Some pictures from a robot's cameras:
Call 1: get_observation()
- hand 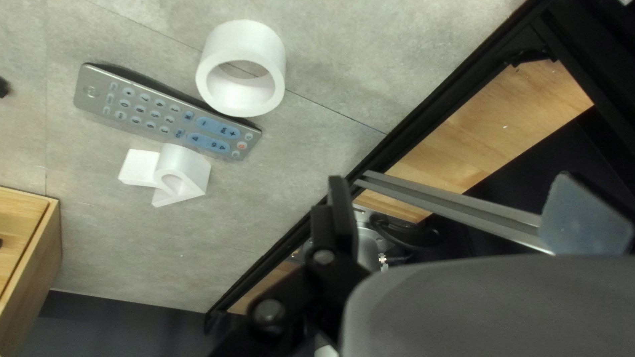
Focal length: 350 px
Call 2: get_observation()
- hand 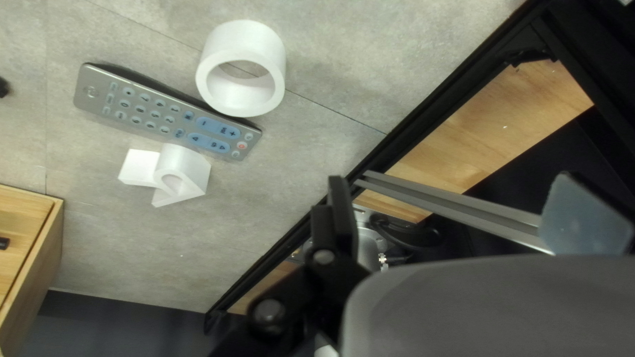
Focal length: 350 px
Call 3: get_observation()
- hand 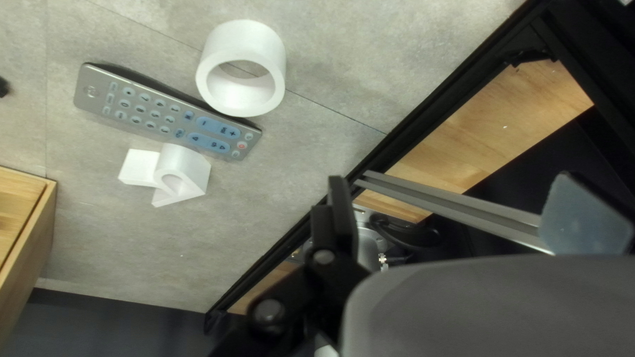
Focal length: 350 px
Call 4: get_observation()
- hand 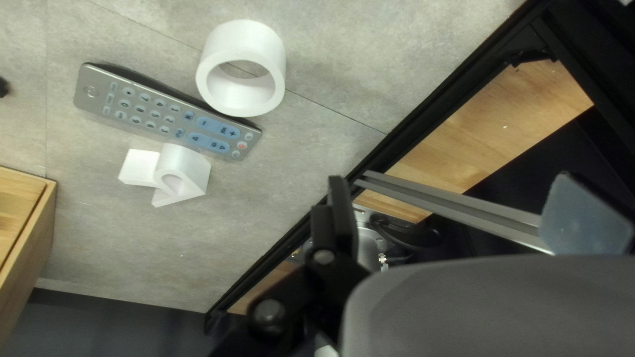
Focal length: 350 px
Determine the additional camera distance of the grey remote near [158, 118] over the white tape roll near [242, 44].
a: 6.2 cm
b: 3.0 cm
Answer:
a
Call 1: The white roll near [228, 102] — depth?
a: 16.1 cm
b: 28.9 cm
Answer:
b
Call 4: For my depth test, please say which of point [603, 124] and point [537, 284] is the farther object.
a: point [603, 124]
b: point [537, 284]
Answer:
a
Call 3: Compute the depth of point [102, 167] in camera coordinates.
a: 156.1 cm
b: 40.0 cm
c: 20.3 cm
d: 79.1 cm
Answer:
b
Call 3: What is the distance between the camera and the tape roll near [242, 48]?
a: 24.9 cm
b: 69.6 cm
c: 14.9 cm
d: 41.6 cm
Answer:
a
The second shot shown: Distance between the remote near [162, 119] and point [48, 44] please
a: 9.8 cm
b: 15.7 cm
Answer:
a
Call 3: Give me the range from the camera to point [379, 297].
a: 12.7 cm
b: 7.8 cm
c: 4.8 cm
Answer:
b
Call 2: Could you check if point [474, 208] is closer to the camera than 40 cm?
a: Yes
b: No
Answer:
a
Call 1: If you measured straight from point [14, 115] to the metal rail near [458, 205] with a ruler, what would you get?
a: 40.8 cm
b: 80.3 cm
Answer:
a
